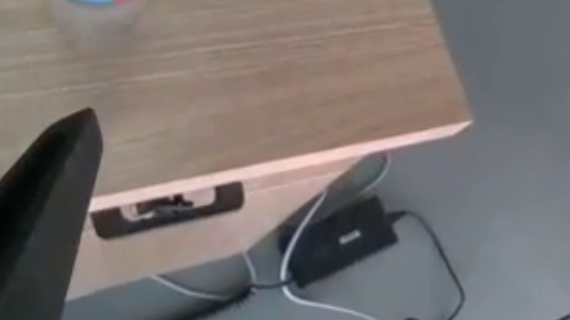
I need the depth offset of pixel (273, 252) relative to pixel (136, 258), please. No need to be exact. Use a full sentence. The distance from the camera to pixel (273, 252) exceeds that to pixel (136, 258) by 48 centimetres.
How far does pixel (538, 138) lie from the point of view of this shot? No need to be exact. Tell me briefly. The range from the camera to pixel (538, 138) is 138 centimetres.
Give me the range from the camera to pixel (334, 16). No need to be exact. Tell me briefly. The camera depth at pixel (334, 16) is 41 centimetres.
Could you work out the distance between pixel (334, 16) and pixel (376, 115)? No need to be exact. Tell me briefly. Straight-line distance, pixel (334, 16) to pixel (376, 115): 7 centimetres.
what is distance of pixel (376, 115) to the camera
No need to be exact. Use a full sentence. From the viewpoint of this photo, pixel (376, 115) is 39 centimetres away.
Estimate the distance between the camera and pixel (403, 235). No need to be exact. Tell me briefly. Pixel (403, 235) is at a depth of 122 centimetres.
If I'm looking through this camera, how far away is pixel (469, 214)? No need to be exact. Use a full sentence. Relative to the camera, pixel (469, 214) sits at a depth of 127 centimetres.
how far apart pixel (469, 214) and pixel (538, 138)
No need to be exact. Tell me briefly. Between pixel (469, 214) and pixel (538, 138), the distance is 27 centimetres.
